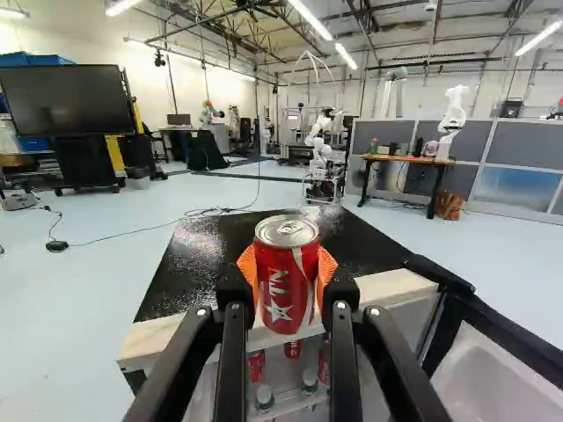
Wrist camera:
Where along the depth axis is the red can at column 287, row 291, counting from the camera, in meters? Reply in plain English. Answer: The depth is 0.18 m.
Where along the depth axis is point column 159, row 65, counting from the camera, in meters? Reply in plain English. Answer: The depth is 4.66 m.
Where along the depth axis is point column 137, row 242, counting from the camera, in meters? Reply in plain English. Answer: The depth is 1.98 m.
Where along the depth axis is point column 240, row 112, counting from the camera, in meters? Reply in plain English. Answer: The depth is 8.03 m.
Where along the depth axis is point column 399, row 29, counting from the camera, in meters? Reply in plain English. Answer: The depth is 6.46 m.
